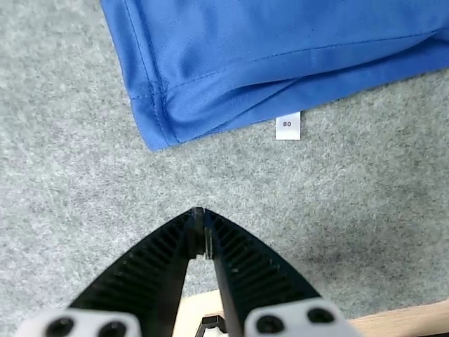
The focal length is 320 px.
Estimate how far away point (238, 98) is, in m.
0.177
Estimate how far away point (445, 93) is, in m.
0.182
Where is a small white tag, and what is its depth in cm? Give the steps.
Pixel: (287, 124)
Edges: (288, 115), (288, 139)
Size in pixels = 139 - 115 = 24 px
Actual size ≈ 1.4 cm
Distance = focal length × actual size / size in pixels = 320 × 1.4 / 24 = 18.7 cm
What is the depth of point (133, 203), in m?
0.210
